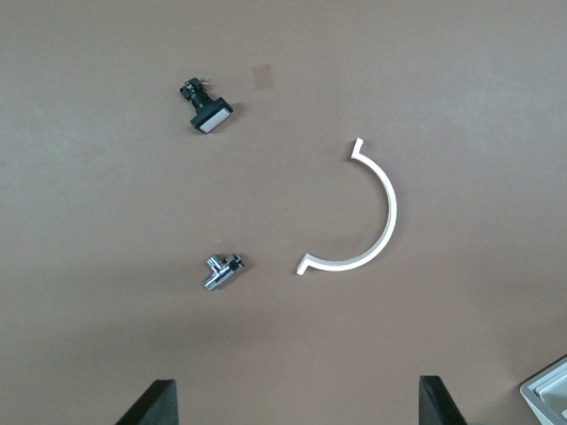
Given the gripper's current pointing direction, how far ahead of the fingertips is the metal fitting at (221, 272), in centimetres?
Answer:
Close to 38.6 cm.
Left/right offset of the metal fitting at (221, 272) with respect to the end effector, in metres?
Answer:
It comes to 0.131 m left.
